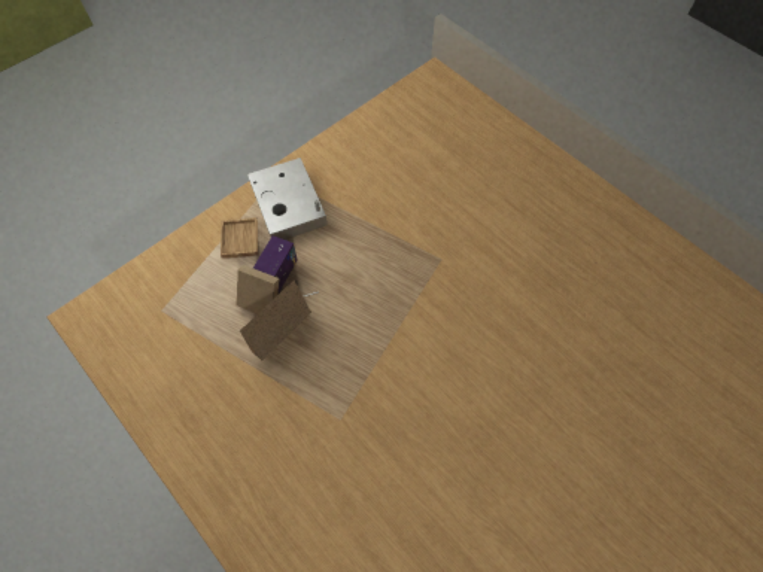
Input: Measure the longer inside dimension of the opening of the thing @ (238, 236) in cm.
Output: Approx. 7.5 cm
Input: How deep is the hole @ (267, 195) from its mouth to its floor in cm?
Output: Approx. 0.5 cm
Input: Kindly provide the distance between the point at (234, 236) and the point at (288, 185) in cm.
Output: Approx. 15.3 cm
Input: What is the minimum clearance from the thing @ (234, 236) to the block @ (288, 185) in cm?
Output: Approx. 1.3 cm
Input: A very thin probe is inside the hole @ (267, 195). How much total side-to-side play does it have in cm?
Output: Approx. 2.9 cm
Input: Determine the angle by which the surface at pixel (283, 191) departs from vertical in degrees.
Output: Approx. 90 deg
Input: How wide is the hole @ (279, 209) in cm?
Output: Approx. 3.1 cm
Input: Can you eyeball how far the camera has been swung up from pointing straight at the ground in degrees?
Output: Approx. 27 deg
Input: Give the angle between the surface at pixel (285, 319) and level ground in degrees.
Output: Approx. 74 deg
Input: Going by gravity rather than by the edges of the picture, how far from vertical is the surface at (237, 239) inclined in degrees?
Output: Approx. 90 deg
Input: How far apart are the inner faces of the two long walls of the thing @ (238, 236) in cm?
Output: Approx. 6.4 cm
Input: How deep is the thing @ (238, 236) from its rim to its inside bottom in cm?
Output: Approx. 1.0 cm
